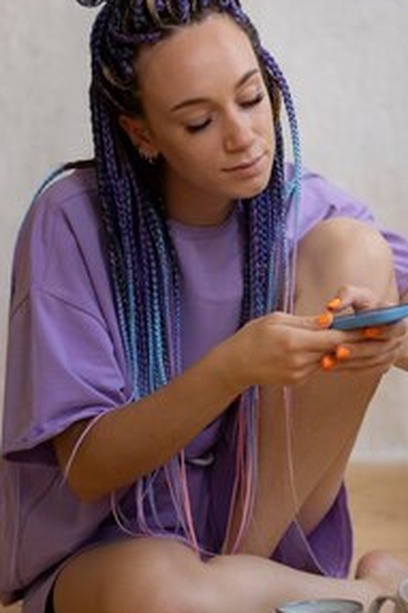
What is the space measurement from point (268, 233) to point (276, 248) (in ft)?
0.07

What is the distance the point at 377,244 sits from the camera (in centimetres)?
195

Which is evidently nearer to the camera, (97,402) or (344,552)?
(97,402)

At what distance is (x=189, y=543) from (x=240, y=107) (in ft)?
1.69

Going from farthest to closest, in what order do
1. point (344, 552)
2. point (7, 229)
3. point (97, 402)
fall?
point (7, 229) → point (344, 552) → point (97, 402)

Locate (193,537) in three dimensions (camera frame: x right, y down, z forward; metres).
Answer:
(-0.01, 0.27, 1.94)

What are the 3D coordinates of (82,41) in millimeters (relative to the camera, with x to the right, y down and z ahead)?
(-323, -703, 4339)

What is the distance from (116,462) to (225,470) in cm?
24

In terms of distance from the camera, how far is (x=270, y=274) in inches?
77.4

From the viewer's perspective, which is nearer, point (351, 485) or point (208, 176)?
point (208, 176)

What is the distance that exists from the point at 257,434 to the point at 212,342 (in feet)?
0.42

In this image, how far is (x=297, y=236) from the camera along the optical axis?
1997mm

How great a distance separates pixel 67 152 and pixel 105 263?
8.04 feet

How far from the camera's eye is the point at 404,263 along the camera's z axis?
2.08 metres

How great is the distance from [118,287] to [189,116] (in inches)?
8.8

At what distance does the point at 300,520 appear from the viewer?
6.83 feet

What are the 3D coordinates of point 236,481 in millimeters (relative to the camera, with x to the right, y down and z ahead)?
(38, 207, 1952)

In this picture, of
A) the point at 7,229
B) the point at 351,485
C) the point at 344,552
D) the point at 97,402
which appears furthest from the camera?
the point at 7,229

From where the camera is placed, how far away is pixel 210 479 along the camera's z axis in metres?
2.01

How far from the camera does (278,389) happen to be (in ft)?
6.25

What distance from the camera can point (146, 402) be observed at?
69.1 inches

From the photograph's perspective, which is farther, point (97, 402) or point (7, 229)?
point (7, 229)

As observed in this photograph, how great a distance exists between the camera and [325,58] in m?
4.07
